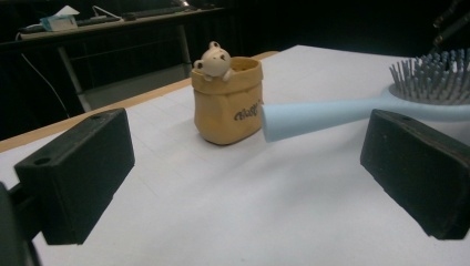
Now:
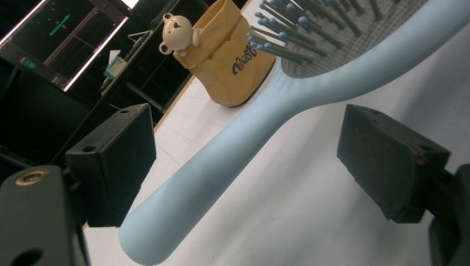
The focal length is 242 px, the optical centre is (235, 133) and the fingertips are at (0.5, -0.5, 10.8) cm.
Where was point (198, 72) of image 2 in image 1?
[207, 99]
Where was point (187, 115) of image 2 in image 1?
[151, 124]
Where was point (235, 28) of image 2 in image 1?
[254, 87]
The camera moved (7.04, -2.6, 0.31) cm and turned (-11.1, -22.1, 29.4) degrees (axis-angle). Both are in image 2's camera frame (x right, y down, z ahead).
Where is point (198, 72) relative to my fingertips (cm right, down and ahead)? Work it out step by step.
In image 1: (207, 99)
Lens distortion: small
With the camera's turn undone = (207, 99) rotated by (11.1, 22.1, -29.4) degrees = (272, 45)
Shift in x = 272 - 198 = 74 px
Pixels from centre = 272 - 235 = 37 px
Depth = (focal length * move right - pixels from centre * move ahead) / shift = (242 * 7.04 - 37 * 0.31) / 74 = (1703.68 - 11.47) / 74 = 1692.21 / 74 = 22.9 cm
Right of the camera = (x - centre x) * depth / focal length = (198 - 235) * 22.9 / 242 = -3.5 cm
Down from the camera = (y - centre y) * depth / focal length = (72 - 133) * 22.9 / 242 = -5.8 cm
Offset = (right, down, depth) - fingertips = (-3.5, -5.8, 22.9) - (0.5, -0.5, 10.8) = (-4.0, -5.3, 12.1) cm
Between the fingers? no
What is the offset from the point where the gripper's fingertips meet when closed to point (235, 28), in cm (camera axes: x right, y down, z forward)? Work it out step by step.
In image 1: (254, 87)
Lens distortion: small
With the camera's turn undone = (254, 87) rotated by (11.1, 22.1, -29.4) degrees = (312, 1)
Shift in x = 312 - 235 = 77 px
Pixels from centre = 312 - 235 = 77 px
Depth = (focal length * move right - pixels from centre * move ahead) / shift = (242 * 7.04 - 77 * 0.31) / 77 = (1703.68 - 23.87) / 77 = 1679.81 / 77 = 21.8 cm
Right of the camera = (x - centre x) * depth / focal length = (235 - 235) * 21.8 / 242 = 0.0 cm
Down from the camera = (y - centre y) * depth / focal length = (28 - 133) * 21.8 / 242 = -9.5 cm
Offset = (right, down, depth) - fingertips = (0.0, -9.5, 21.8) - (0.5, -0.5, 10.8) = (-0.5, -9.0, 11.0) cm
Between the fingers? no
